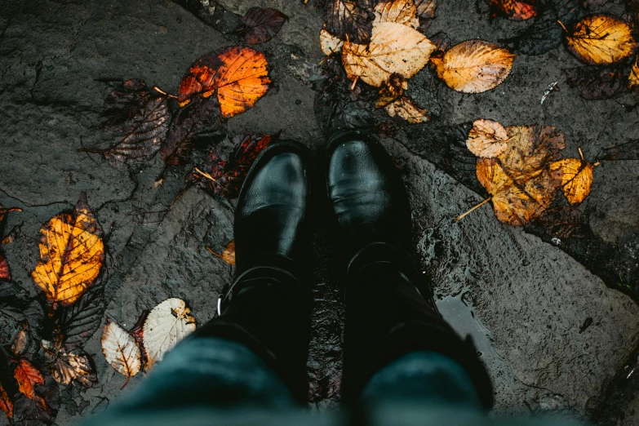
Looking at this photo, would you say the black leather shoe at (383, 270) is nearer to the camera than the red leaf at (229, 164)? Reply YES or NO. YES.
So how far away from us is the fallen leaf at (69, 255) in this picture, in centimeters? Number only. 53.7
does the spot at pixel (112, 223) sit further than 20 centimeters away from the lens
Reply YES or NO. YES.
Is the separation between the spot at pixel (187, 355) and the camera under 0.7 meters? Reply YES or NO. YES.
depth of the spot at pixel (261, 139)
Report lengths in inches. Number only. 22.0
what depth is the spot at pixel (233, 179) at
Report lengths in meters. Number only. 0.557
